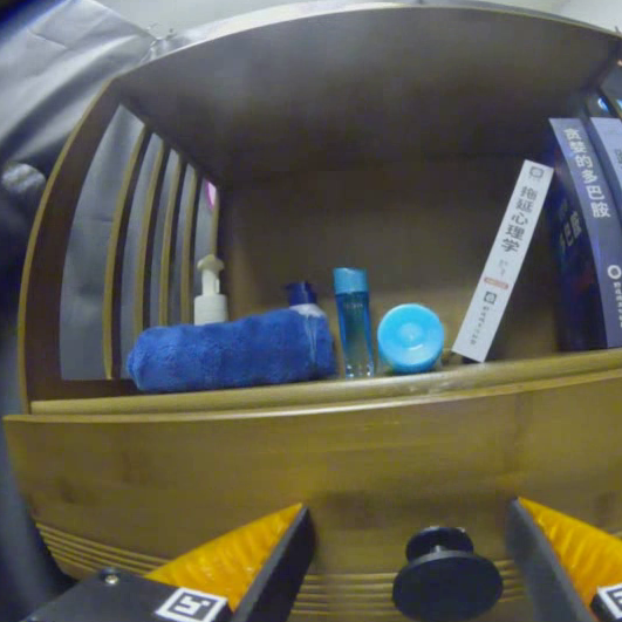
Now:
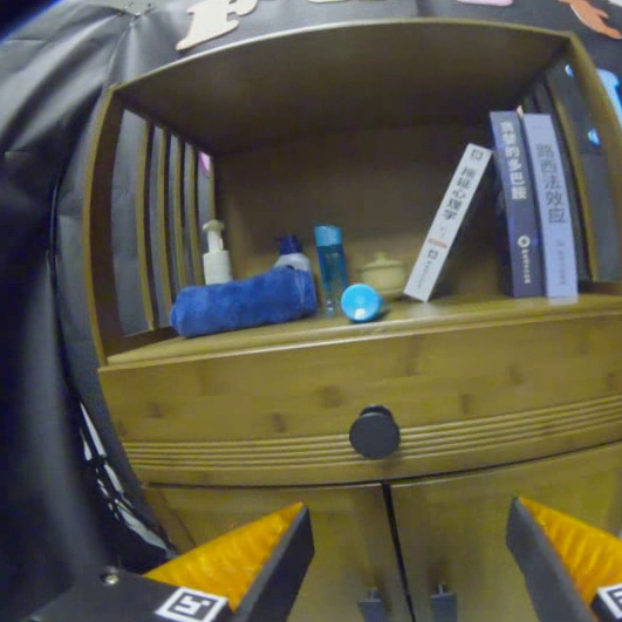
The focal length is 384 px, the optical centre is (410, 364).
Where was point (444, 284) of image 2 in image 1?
[500, 342]
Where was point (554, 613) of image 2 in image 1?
on the gripper
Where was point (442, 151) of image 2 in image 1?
[484, 190]
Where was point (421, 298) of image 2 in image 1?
[475, 357]
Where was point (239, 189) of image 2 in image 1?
[248, 227]
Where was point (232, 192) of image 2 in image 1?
[239, 231]
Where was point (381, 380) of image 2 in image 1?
[450, 476]
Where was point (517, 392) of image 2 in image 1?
out of view
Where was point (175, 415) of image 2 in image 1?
[105, 505]
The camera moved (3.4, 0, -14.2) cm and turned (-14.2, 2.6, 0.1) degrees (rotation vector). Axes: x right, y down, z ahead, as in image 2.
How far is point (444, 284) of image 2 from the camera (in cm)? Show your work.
In image 1: (500, 342)
Lens distortion: too large to triangulate
Depth by eye ≈ 64.5 cm
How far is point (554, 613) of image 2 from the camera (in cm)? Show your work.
In image 1: it moves with the camera, so can't triangulate
Depth by eye ≈ 8.0 cm
